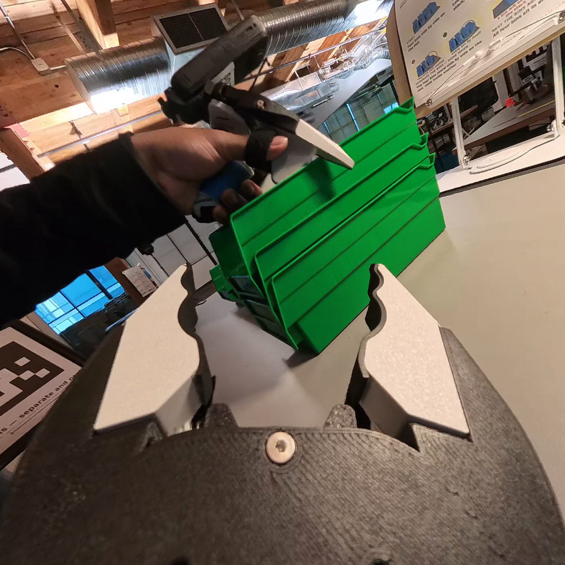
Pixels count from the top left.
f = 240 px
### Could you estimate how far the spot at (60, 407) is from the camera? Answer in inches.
2.4 inches

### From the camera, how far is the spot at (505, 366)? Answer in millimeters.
149 millimeters

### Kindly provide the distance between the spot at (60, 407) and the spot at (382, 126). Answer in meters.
0.336 meters

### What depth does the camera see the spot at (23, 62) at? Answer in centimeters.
227.2 centimeters

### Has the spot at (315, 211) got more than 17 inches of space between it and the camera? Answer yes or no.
No

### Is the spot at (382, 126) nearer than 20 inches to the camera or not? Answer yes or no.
Yes

